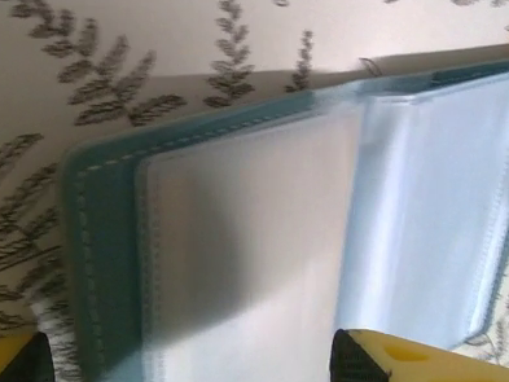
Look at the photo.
Depth reading at the cloudy plastic sleeves at column 255, row 285? Use inches. Round it. 4
Does the cloudy plastic sleeves at column 255, row 285 appear on the left or right relative to the tool tip? right
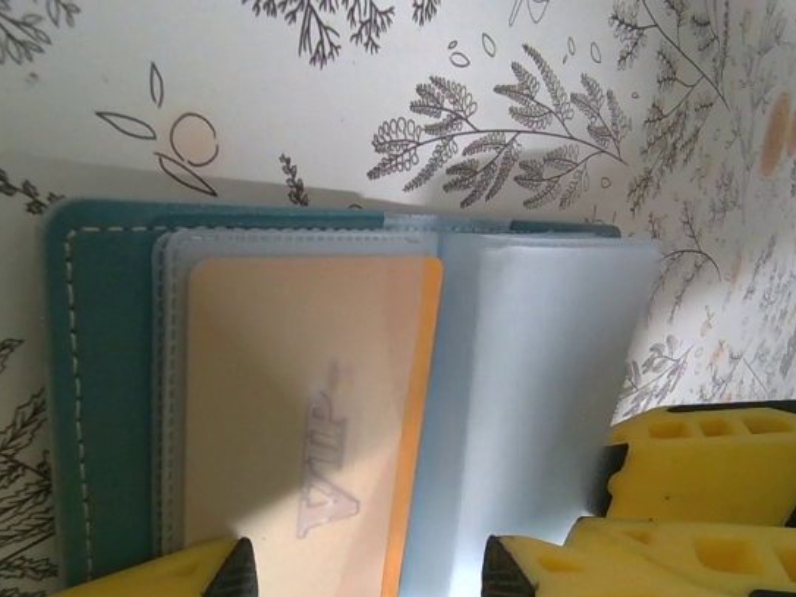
Depth reading at the orange-yellow credit card at column 311, row 426? Use inches. Round it. 4
Does the orange-yellow credit card at column 311, row 426 appear on the left or right relative to the tool tip? left
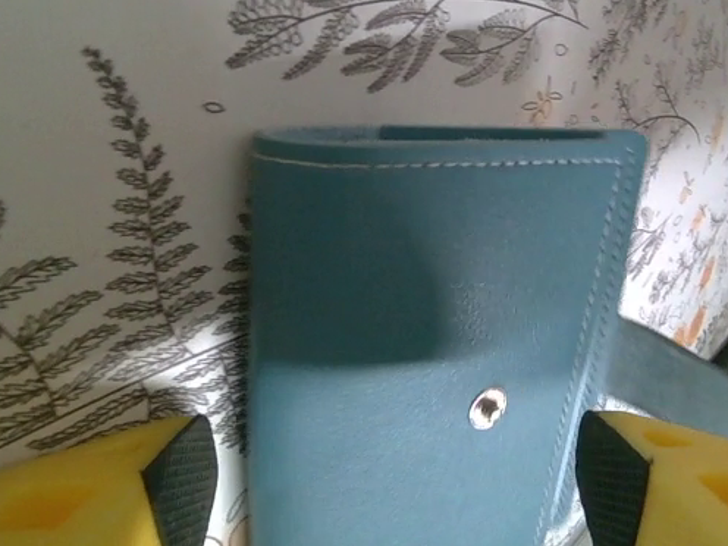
Depth reading at the card holder at column 439, row 332? Use inches. Round it. 4
